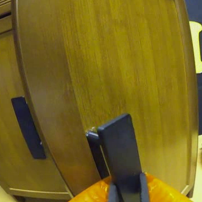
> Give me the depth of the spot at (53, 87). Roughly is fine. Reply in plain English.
The spot at (53, 87) appears at a camera distance of 110 mm.
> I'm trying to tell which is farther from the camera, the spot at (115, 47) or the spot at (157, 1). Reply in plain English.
Of the spot at (115, 47) and the spot at (157, 1), the more distant from the viewpoint is the spot at (157, 1).
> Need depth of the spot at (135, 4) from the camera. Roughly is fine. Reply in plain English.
The spot at (135, 4) has a depth from the camera of 154 mm.
